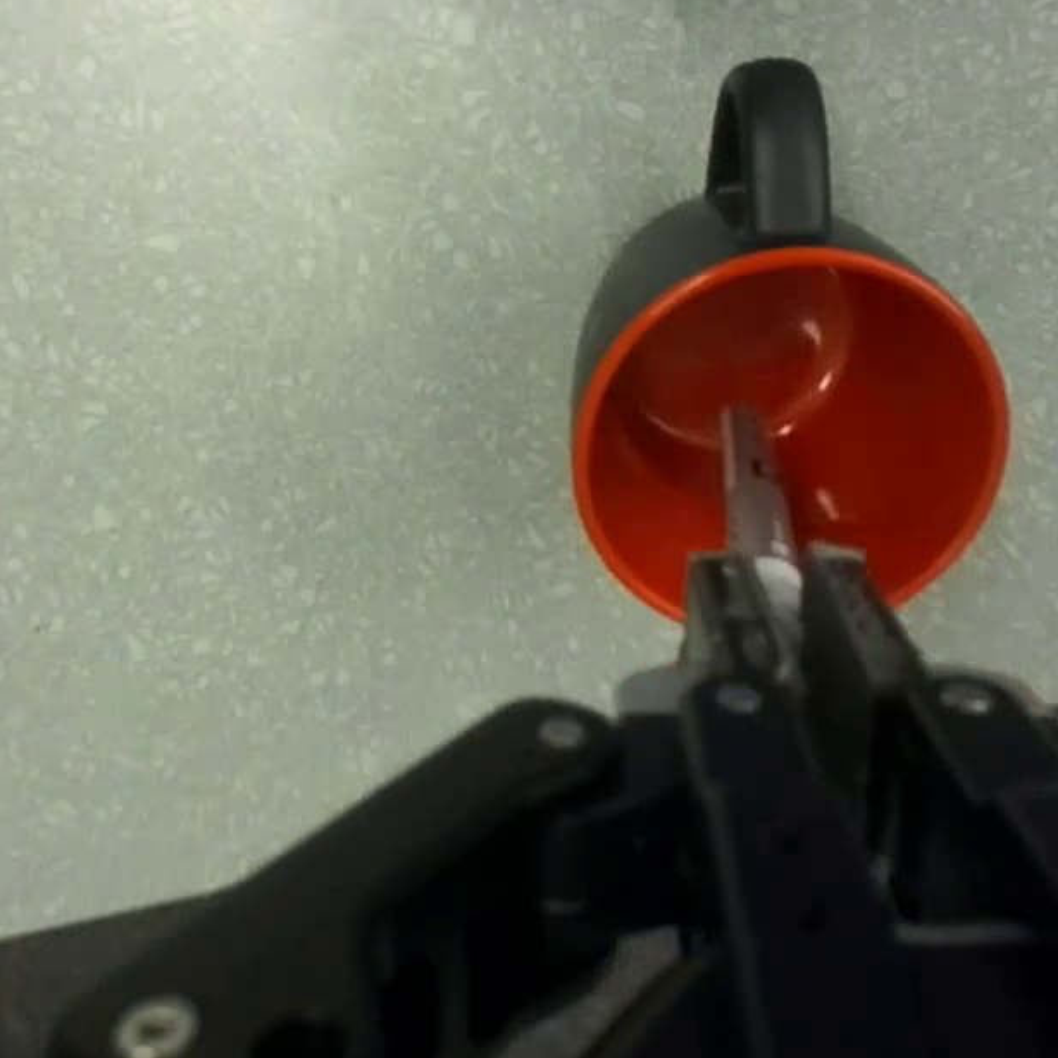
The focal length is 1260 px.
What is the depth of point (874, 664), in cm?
13.9
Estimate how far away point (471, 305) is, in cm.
32.9
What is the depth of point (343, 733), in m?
0.390
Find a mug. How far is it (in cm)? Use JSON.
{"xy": [762, 307], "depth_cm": 31.9}
